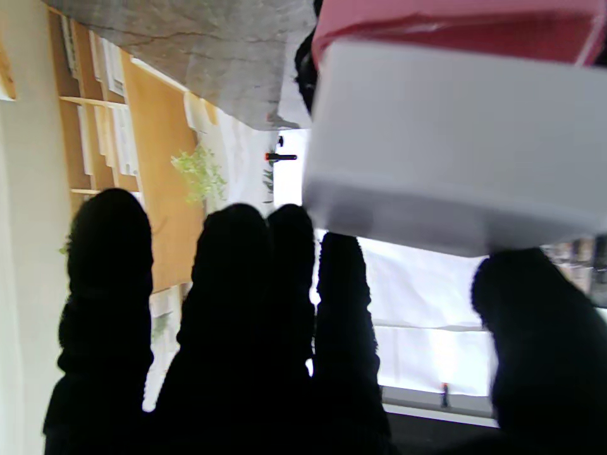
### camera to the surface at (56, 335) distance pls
31.8 centimeters

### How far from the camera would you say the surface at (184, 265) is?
53.8 centimeters

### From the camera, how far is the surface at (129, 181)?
44.3 centimeters

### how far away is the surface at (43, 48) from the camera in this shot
35.8 centimeters

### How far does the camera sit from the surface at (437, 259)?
172.2 centimeters

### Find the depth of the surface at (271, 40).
45.1 centimeters

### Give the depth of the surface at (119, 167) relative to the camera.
43.1 centimeters

